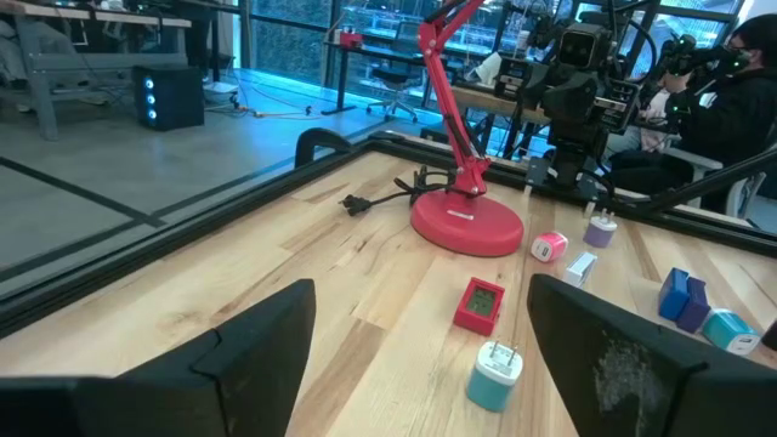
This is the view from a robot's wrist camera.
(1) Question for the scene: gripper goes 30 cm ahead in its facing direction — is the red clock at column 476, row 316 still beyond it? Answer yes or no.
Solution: No
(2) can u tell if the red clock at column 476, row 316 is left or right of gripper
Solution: Right
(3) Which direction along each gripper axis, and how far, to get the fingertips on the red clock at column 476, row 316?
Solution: Right: 6.3 cm, then down: 13.8 cm, then forward: 19.8 cm
